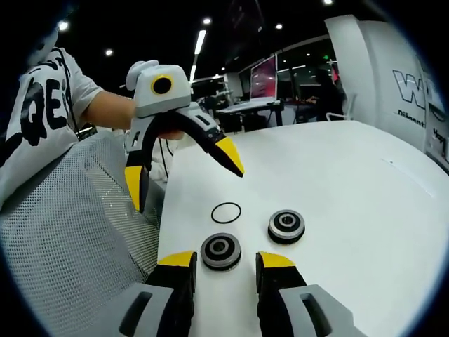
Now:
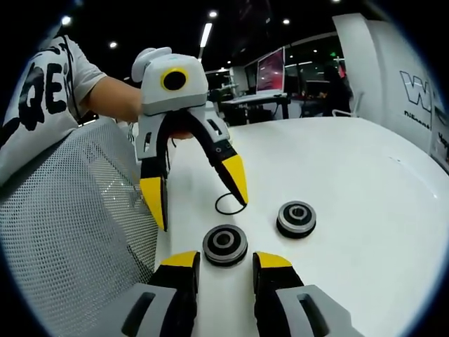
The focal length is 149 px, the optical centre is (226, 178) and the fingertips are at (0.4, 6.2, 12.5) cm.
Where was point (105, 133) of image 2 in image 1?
[104, 147]
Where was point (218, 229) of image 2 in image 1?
[214, 238]
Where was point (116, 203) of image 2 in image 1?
[114, 211]
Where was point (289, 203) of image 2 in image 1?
[279, 211]
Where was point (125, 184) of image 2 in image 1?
[124, 194]
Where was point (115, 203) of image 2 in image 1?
[114, 211]
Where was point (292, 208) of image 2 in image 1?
[282, 217]
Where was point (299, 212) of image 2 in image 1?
[288, 220]
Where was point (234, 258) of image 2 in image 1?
[229, 263]
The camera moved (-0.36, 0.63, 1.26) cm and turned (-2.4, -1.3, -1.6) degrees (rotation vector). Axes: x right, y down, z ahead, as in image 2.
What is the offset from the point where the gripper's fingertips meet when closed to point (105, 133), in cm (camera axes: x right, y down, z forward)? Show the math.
Match in image 1: (104, 147)
Lens distortion: too large to triangulate
Estimated depth ≈ 18.1 cm
Right of the camera ≈ -20.4 cm
Down from the camera ≈ -7.7 cm
From the fingertips = (right, down, depth) - fingertips = (-20.4, -7.7, 18.1) - (0.4, 6.2, 12.5) = (-20.8, -13.9, 5.6) cm
Is that point where the fingertips would close? no
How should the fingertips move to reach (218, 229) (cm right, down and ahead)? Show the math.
Match in image 1: (214, 238)
Lens distortion: small
Corrected for the turn = (214, 238) rotated by (2.4, 1.3, 1.6) degrees = (216, 230)
Shift in x = 216 - 218 = -2 px, too small to triangulate
Estimated depth ≈ 14.1 cm
Right of the camera ≈ -0.8 cm
Down from the camera ≈ 5.1 cm
From the fingertips = (right, down, depth) - fingertips = (-0.8, 5.1, 14.1) - (0.4, 6.2, 12.5) = (-1.2, -1.1, 1.6) cm
Is that point where the fingertips would close? no
